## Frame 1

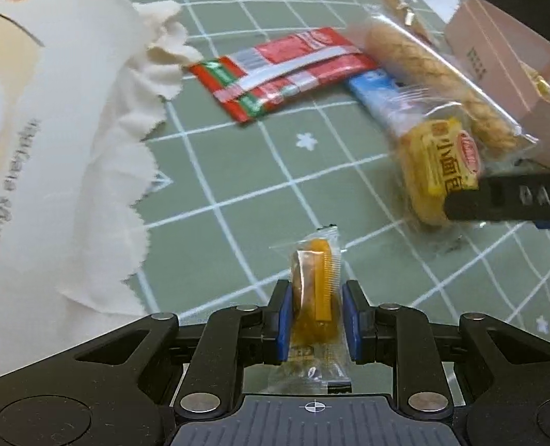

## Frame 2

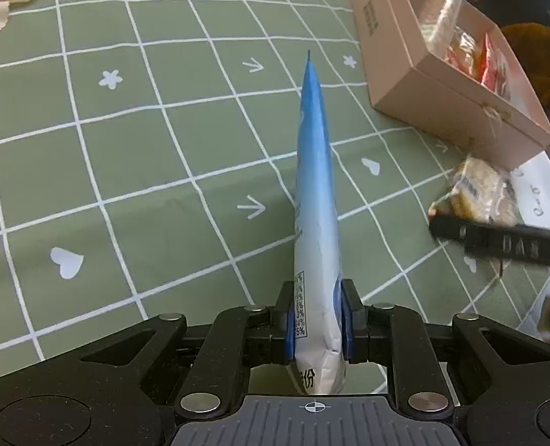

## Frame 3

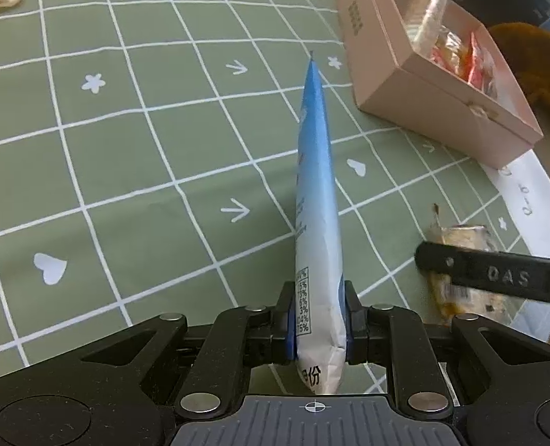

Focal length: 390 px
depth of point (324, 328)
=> 109 mm
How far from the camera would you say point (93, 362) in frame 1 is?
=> 72 mm
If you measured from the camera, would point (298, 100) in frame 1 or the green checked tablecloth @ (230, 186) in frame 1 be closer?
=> the green checked tablecloth @ (230, 186) in frame 1
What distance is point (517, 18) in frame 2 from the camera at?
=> 1468 mm
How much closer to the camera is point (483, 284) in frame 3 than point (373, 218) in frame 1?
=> 37 mm
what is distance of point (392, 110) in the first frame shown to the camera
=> 265 mm
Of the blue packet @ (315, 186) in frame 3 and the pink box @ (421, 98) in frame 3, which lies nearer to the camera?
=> the blue packet
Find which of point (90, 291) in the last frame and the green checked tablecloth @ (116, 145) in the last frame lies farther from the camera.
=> the green checked tablecloth @ (116, 145) in the last frame
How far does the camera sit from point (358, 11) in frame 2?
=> 334 mm
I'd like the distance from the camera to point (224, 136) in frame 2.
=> 214 mm
